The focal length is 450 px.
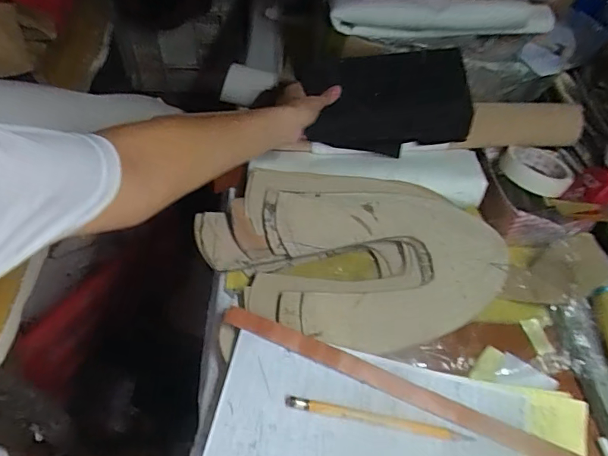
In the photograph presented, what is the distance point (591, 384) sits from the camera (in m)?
0.46

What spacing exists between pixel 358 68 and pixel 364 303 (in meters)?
0.34

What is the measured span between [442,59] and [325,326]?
42.7 cm

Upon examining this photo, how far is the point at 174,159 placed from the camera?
1.172 ft

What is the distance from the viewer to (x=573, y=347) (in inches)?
19.20

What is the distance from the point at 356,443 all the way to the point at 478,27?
63.1 cm

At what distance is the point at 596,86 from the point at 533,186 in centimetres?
30.0

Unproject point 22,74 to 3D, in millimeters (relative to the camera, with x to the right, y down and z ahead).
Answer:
(-442, -242, 700)

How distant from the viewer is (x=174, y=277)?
3.713ft

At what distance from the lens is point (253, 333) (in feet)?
1.42

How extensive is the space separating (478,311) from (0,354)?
57.0 centimetres

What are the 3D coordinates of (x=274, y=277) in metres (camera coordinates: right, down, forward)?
(-0.033, 0.056, 0.502)

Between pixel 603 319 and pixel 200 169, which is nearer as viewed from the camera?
pixel 200 169

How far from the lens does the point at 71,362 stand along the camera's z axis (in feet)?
3.33

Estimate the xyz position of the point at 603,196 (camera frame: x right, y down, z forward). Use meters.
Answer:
(0.390, -0.041, 0.580)

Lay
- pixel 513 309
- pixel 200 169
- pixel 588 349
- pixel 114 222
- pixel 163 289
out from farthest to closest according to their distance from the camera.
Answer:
pixel 163 289 > pixel 513 309 > pixel 588 349 > pixel 200 169 > pixel 114 222

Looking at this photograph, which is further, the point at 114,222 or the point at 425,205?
the point at 425,205

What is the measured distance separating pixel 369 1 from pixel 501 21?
21.3cm

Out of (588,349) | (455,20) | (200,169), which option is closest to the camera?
(200,169)

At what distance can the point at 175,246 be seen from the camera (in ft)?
3.58

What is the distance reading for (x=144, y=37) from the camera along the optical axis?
1.18 meters

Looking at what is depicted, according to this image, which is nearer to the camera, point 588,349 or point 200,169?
point 200,169

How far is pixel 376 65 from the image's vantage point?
0.65m
